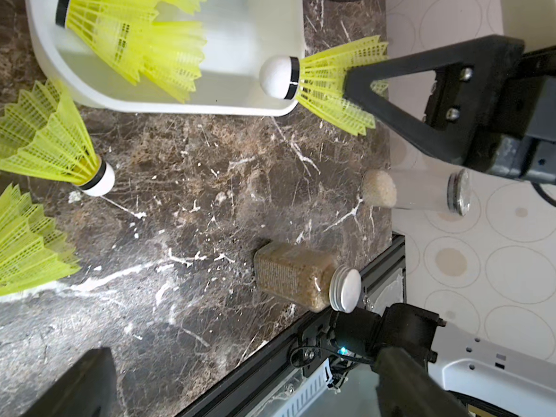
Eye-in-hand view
> my fingertips and the shuttlecock at (17, 255), less than 25 cm apart?
Yes
